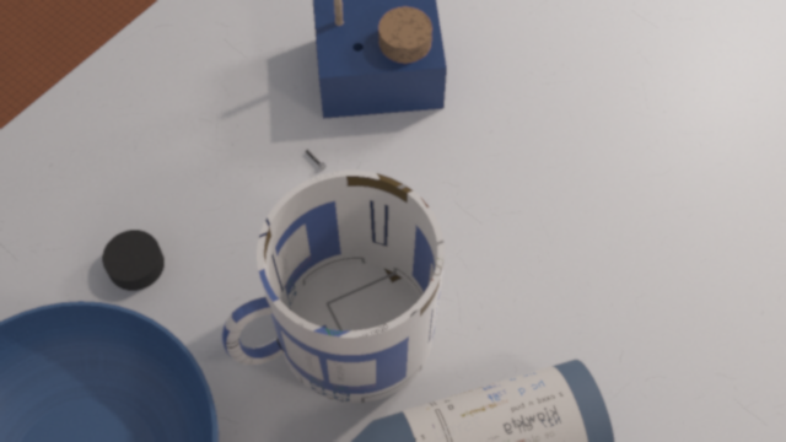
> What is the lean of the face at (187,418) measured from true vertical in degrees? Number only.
52
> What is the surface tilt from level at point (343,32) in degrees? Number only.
0
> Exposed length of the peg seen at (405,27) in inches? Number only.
0.6
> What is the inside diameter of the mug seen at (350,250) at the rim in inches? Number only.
3.6
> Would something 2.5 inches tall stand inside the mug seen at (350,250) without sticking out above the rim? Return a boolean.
True
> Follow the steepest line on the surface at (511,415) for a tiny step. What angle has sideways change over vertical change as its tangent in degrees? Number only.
84
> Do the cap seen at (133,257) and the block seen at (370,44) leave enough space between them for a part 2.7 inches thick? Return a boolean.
True
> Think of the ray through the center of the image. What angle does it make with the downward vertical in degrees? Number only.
29
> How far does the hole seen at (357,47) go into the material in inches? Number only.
0.2
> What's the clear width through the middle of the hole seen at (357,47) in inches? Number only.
0.3
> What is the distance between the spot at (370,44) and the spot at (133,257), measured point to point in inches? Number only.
8.1
